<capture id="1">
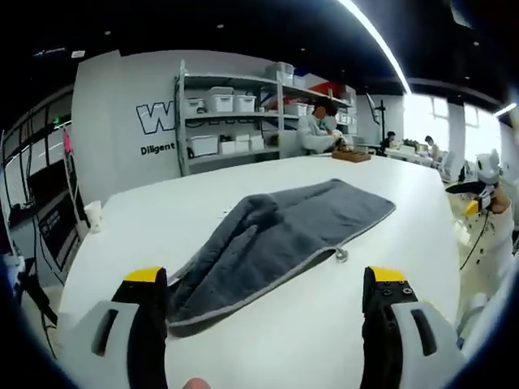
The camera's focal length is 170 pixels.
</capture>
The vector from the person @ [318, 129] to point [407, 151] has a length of 243 cm.
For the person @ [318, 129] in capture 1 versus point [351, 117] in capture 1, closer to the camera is the person @ [318, 129] in capture 1.
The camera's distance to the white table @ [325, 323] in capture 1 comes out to 16 cm.
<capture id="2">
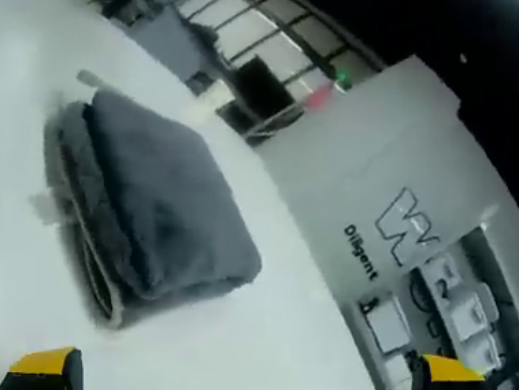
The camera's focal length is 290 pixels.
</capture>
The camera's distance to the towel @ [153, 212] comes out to 17 cm.
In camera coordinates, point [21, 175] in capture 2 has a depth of 14 cm.
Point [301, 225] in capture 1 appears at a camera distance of 38 cm.
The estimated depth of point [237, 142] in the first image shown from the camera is 251 cm.
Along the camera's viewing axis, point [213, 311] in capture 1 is 17 cm out.
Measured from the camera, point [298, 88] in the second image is 360 cm away.
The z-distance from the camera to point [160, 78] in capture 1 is 179 cm.
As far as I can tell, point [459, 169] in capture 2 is 227 cm from the camera.
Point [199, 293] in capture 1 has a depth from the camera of 19 cm.
